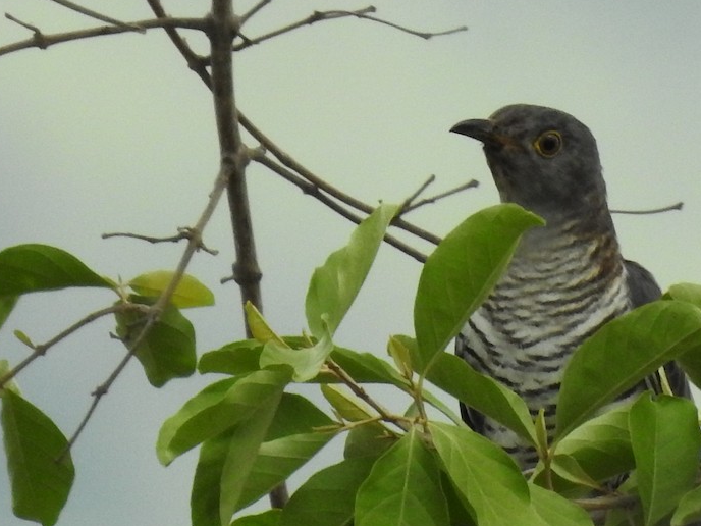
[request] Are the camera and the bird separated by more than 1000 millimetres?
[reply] No.
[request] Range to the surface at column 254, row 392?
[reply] 496 millimetres.
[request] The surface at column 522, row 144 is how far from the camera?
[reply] 817 millimetres.
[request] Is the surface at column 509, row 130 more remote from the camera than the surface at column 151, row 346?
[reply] Yes.
